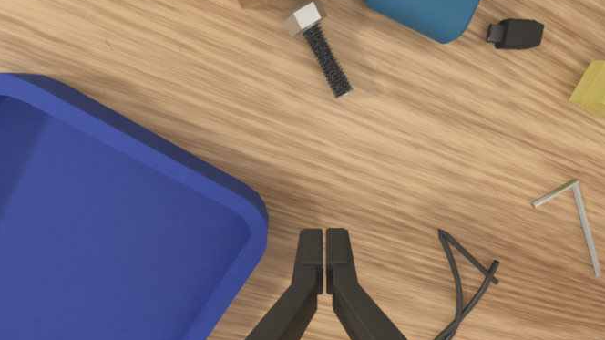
In which direction and by how much should the end effector translate sideways to align with the tray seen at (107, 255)? Tell me briefly.
Answer: For the tray: 4.3 inches to the left.
The gripper needs to line up with the hex key; what side-to-side move does that take? Tell me briefly.
Answer: Best guess: 6.3 inches to the right.
Straight-line distance, gripper fingertips to the plug seen at (515, 34)? Tell me briefly.
Answer: The fingertips are 5.2 inches from the plug seen at (515, 34).
left or right of the gripper, the spot at (517, 215)? Tell me briefly.
Answer: Hmm, right.
tcp to the hex key along the approach axis, how far
Tell me briefly.
Answer: 2.0 inches ahead.
How far would my fingertips travel in a straight line to get to the bolt? Tell me briefly.
Answer: Roughly 3.5 inches.
If you want to line up with the spot at (429, 307), is it a left or a right move? Tell me briefly.
Answer: Going by the photo, right.
